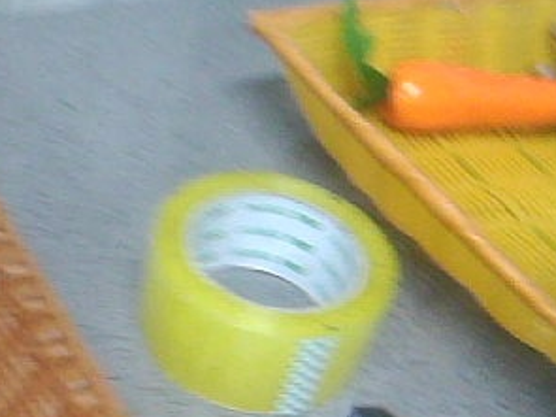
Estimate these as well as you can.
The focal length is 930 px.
1. Point (16, 38) and point (347, 299): which is further from the camera?
Point (16, 38)
2. What distance separates point (383, 85) from the camera? (in meters) Round it.
0.56 m
3. What's the z-distance of point (264, 102) from the camera? (in meters) Round it.
0.58 m
4. Tell me how far into the scene point (174, 168) sits, measured from the camera. (in meters) Round it.
0.51 m
5. Range to point (555, 87)? (in meters) Round it.
0.59 m
6. Please report the distance between the lens and point (70, 408). (in meters) Round it.
0.30 m
